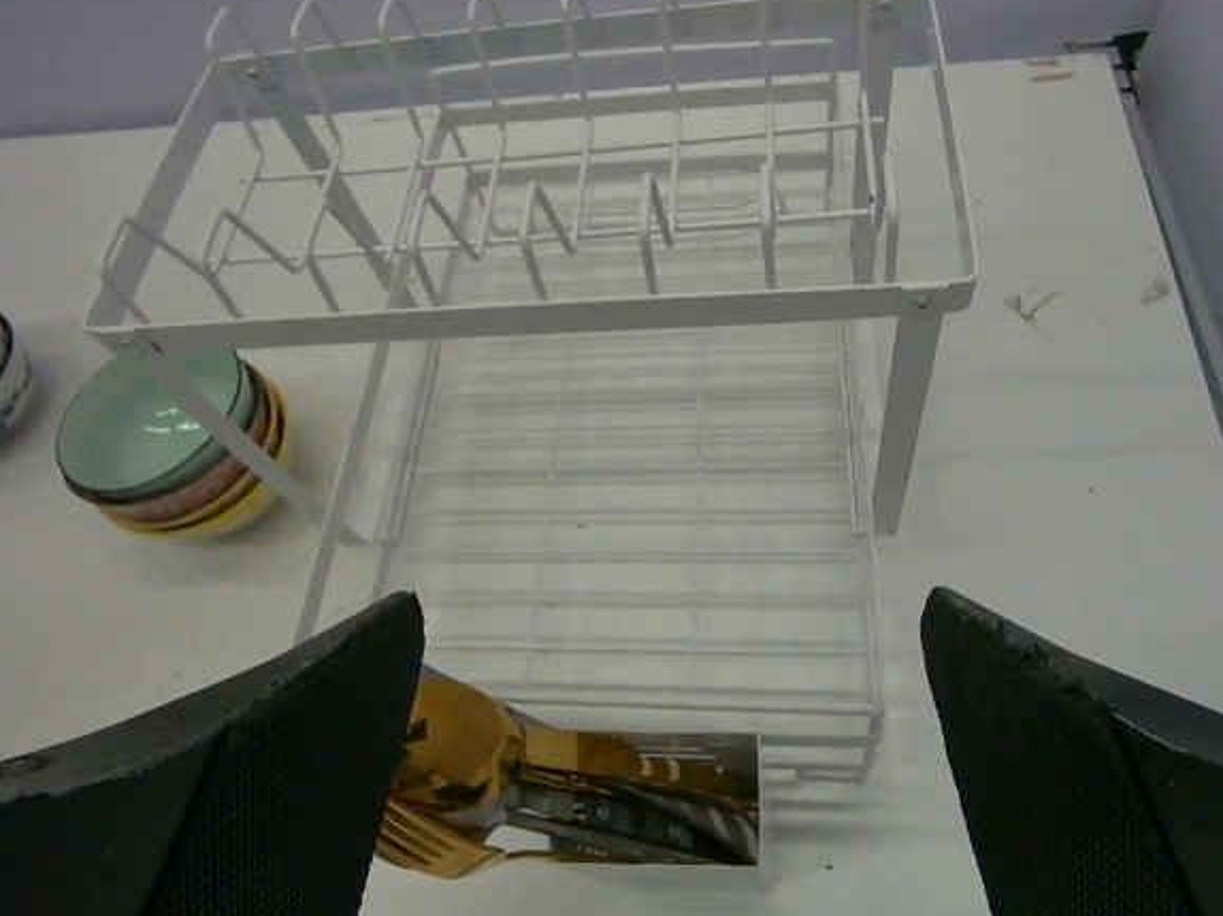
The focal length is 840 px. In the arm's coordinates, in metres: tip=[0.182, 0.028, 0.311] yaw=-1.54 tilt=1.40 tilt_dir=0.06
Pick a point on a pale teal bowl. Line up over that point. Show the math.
Pale teal bowl: pixel (175, 442)
Where the gripper would land: (751, 802)
Error right in the picture ≈ -0.324 m
Error up in the picture ≈ 0.203 m
Picture right, in the arm's axes = (cos(yaw), sin(yaw)) = (cos(-1.54), sin(-1.54)) = (0.031, -1.000)
Picture up, in the arm's axes = (-sin(yaw), cos(yaw)) = (1.000, 0.031)
Move = error right × picture right + error up × picture up = -0.324 × (0.031, -1.000) + 0.203 × (1.000, 0.031) = (0.193, 0.330) m
Target = tip + move = (0.182, 0.028) + (0.193, 0.330) = (0.375, 0.358) m
Distance to move = √(0.193² + 0.330²) = 0.382 m
Already lined up (within 0.02 m)? 0.382 ≥ 0.02, so no
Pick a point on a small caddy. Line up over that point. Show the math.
Small caddy: pixel (642, 799)
Where the gripper would land: (751, 802)
Error right in the picture ≈ -0.042 m
Error up in the picture ≈ -0.001 m
Picture right, in the arm's axes = (cos(yaw), sin(yaw)) = (cos(-1.54), sin(-1.54)) = (0.031, -1.000)
Picture up, in the arm's axes = (-sin(yaw), cos(yaw)) = (1.000, 0.031)
Move = error right × picture right + error up × picture up = -0.042 × (0.031, -1.000) + (-0.001) × (1.000, 0.031) = (-0.002, 0.042) m
Target = tip + move = (0.182, 0.028) + (-0.002, 0.042) = (0.180, 0.070) m
Distance to move = √((-0.002)² + 0.042²) = 0.042 m
Already lined up (within 0.02 m)? 0.042 ≥ 0.02, so no
